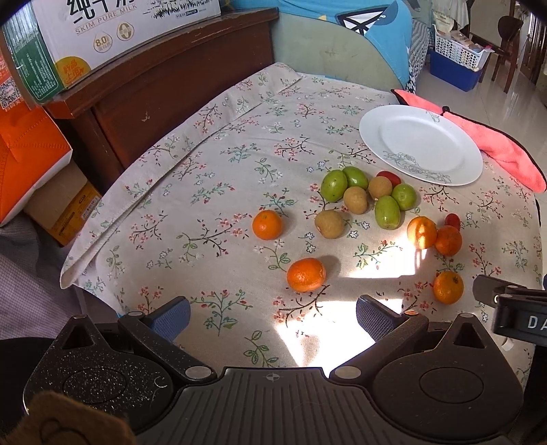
The actual distance between the surface at [217, 118] and the wooden headboard @ [177, 85] is close to four inches.
The actual distance between the surface at [66, 131] and the surface at [455, 249] is close to twenty-one inches.
The actual distance between the surface at [397, 42] and the surface at [218, 127] is close to sixteen inches.
The actual distance between the surface at [350, 61] and the surface at [276, 134] is close to twelve inches.
The camera sees the wooden headboard @ [177, 85] at a depth of thirteen inches.
Looking at the surface at [397, 42] and the surface at [66, 131], the one further back is the surface at [397, 42].
Between the surface at [350, 61] and the surface at [217, 118], the one that comes first in depth is the surface at [217, 118].
The distance between the lens and the surface at [218, 127] is fifteen inches.
